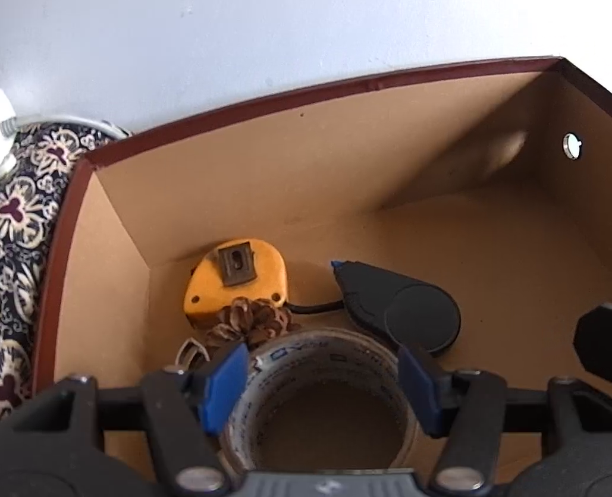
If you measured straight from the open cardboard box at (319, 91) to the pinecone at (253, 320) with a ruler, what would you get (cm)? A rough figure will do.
13 centimeters.
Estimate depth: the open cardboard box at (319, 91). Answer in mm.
241 millimeters.
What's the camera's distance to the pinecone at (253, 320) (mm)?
232 millimeters.
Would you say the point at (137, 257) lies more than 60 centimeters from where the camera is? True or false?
False.
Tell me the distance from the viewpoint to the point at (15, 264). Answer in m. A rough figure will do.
0.17 meters.
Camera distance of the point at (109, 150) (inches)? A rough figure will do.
9 inches.
